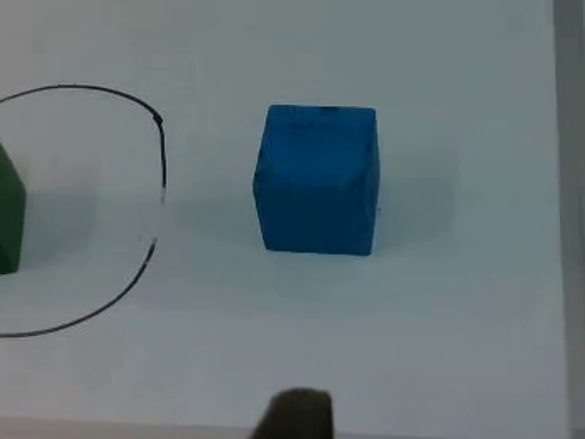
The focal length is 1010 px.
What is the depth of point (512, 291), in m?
0.453
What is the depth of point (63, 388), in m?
0.439
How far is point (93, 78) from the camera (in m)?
0.562
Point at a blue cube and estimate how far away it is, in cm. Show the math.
Pixel: (316, 183)
Opposite edges: (312, 251), (320, 106)
Span in pixels = √((320 - 312)² + (251 - 106)²) = 145 px
Real span ≈ 6.7 cm
Distance from the camera = focal length × real span / span in pixels = 1010 × 6.7 / 145 = 46.7 cm
